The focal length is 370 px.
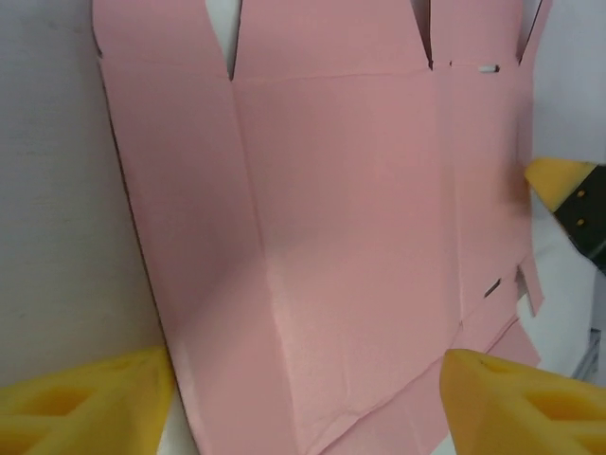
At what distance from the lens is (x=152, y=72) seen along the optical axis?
0.280 ft

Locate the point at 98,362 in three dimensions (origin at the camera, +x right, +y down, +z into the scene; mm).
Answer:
(-45, 30, 82)

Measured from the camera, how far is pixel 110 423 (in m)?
0.067

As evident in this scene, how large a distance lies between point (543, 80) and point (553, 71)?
0.091 feet

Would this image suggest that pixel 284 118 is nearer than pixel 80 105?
No

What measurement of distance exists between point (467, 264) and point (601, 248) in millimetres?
67

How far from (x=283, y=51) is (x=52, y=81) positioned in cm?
6.3

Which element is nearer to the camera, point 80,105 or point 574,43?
point 80,105

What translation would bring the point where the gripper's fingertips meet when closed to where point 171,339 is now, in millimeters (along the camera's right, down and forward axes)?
(-35, -6, 2)

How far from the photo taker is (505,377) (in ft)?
0.239

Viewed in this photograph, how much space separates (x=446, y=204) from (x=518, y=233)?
12.1cm

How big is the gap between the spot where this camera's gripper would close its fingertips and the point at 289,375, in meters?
0.040

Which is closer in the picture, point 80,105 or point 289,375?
point 80,105

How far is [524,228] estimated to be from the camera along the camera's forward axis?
11.28 inches

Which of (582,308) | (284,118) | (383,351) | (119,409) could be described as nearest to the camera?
(119,409)

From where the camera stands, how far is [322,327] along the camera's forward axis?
0.138 meters

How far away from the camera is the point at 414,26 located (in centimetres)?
16.2

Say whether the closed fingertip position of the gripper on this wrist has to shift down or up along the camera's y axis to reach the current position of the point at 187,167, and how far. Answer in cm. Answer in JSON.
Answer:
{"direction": "up", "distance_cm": 5.0}

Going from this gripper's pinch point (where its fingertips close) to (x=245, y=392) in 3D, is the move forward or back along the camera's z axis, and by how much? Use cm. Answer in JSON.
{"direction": "forward", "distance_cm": 2.3}

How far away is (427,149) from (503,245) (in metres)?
0.125

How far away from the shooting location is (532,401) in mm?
70

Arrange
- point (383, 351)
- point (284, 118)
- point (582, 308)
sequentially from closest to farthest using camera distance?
point (284, 118)
point (383, 351)
point (582, 308)

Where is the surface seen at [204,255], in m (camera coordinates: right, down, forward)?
(-0.025, 0.007, 0.099)

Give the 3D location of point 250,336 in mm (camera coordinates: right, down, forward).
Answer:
(-15, 33, 113)

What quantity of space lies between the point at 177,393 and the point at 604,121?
1.908ft

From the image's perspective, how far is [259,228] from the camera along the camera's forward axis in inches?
4.37

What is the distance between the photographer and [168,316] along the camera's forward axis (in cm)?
9.5
